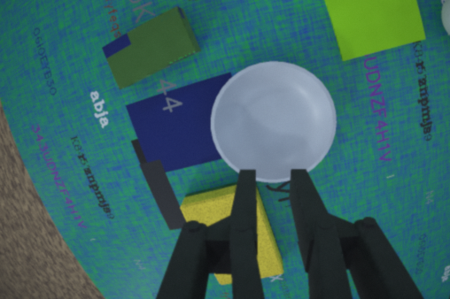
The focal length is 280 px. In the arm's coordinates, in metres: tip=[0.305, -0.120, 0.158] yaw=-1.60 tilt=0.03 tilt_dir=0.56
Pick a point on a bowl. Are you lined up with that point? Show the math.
Bowl: at (273, 120)
Spot straight below the gripper: (265, 117)
Error right in the image: about 0.007 m
Error up in the image: about -0.003 m
Image right, in the arm's axes = (cos(yaw), sin(yaw)) = (cos(-1.60), sin(-1.60)) = (-0.029, -1.000)
Image up, in the arm's axes = (-sin(yaw), cos(yaw)) = (1.000, -0.029)
Move = error right * image right + error up * image up = 0.007 * (-0.029, -1.000) + (-0.003) * (1.000, -0.029) = (-0.003, -0.007) m
New position = tip + move = (0.305, -0.120) + (-0.003, -0.007) = (0.302, -0.127) m
Length of the move = sqrt((-0.003)^2 + (-0.007)^2) = 0.008 m
Lined up (within 0.02 m)? 0.008 < 0.02, so yes
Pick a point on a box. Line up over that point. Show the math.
Box: at (151, 47)
Spot straight below the gripper: (265, 117)
Error right in the image: about -0.095 m
Error up in the image: about 0.063 m
Image right, in the arm's axes = (cos(yaw), sin(yaw)) = (cos(-1.60), sin(-1.60)) = (-0.029, -1.000)
Image up, in the arm's axes = (-sin(yaw), cos(yaw)) = (1.000, -0.029)
Move = error right * image right + error up * image up = -0.095 * (-0.029, -1.000) + 0.063 * (1.000, -0.029) = (0.066, 0.093) m
New position = tip + move = (0.305, -0.120) + (0.066, 0.093) = (0.371, -0.027) m
Length of the move = sqrt(0.066^2 + 0.093^2) = 0.114 m
Lined up already (within 0.02 m)? 0.114 >= 0.02, so no
